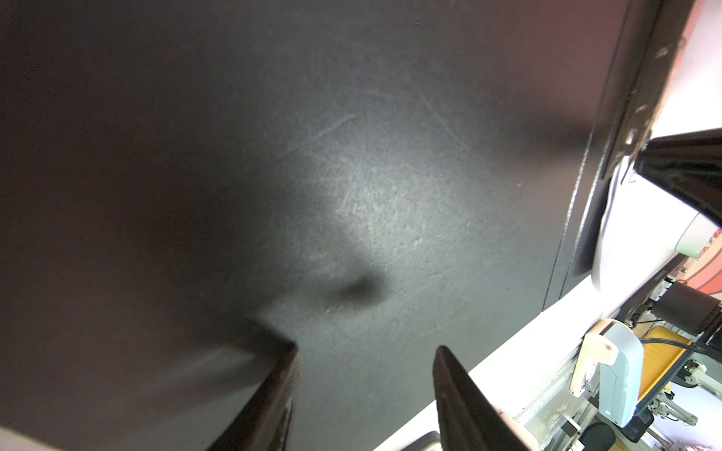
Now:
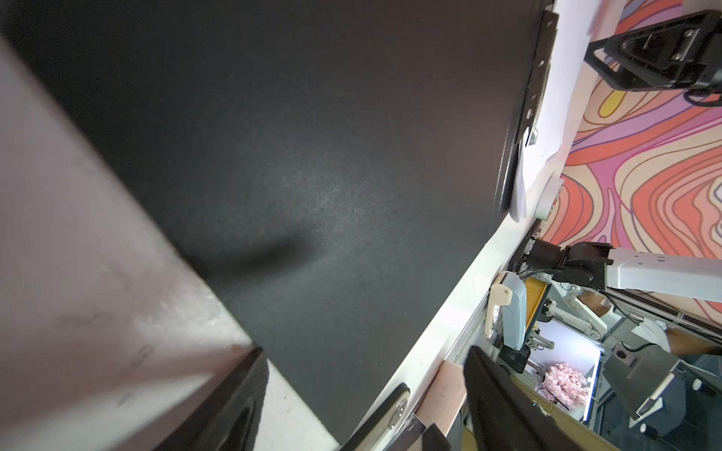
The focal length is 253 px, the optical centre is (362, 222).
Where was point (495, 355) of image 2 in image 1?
[591, 413]
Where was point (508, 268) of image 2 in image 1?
[618, 315]
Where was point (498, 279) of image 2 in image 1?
[598, 328]
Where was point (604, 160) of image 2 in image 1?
out of view
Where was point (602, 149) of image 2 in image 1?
out of view
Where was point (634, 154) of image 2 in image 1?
out of view
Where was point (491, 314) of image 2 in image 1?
[583, 369]
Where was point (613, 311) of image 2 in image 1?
out of view
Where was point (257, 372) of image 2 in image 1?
on the gripper
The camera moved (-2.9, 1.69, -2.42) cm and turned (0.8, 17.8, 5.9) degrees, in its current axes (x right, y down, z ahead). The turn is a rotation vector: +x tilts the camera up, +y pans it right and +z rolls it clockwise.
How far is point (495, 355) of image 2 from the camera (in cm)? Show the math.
In image 1: (591, 413)
Lens distortion: small, but non-square pixels can throw off triangulation
Depth by eye ≈ 87.9 cm
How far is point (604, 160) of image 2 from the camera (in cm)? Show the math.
In image 1: out of view, so can't triangulate
Depth by eye ≈ 66.1 cm
